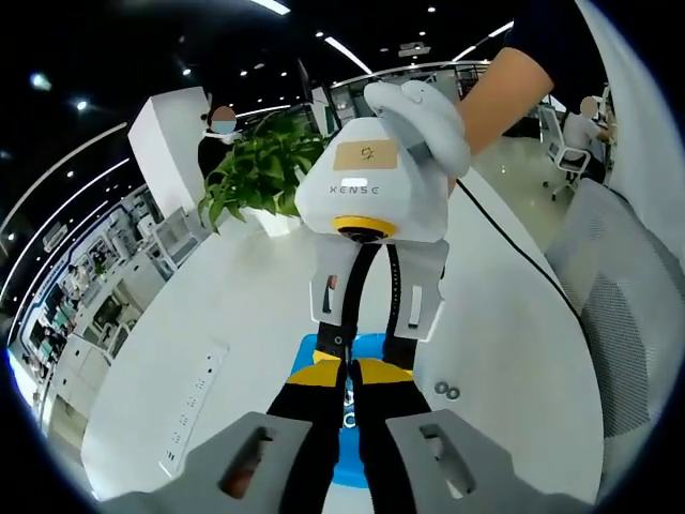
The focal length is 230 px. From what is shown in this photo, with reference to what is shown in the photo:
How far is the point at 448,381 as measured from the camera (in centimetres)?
21.1

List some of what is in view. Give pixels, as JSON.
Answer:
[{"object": "office chair", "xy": [632, 299]}]

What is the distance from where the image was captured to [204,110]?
237.8cm

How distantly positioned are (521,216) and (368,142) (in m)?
2.126

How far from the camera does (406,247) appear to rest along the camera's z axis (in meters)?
0.134

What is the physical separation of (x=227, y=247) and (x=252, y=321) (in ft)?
1.517

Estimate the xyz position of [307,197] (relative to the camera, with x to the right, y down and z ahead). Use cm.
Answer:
(-1.6, -2.4, 8.8)

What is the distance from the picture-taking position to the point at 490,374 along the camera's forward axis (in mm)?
195

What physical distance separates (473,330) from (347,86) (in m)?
6.327

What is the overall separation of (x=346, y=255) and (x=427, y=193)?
0.250ft

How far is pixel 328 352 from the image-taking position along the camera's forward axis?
0.487ft

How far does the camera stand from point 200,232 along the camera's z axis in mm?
2233

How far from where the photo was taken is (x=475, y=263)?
335mm

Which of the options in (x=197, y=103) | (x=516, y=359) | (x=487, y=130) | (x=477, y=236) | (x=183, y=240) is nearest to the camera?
(x=487, y=130)

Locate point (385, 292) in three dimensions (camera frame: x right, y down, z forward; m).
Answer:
(0.062, 0.056, 0.355)

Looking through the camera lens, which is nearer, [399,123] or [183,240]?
[399,123]

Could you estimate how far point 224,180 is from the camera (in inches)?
19.24

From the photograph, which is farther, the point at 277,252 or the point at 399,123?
the point at 277,252
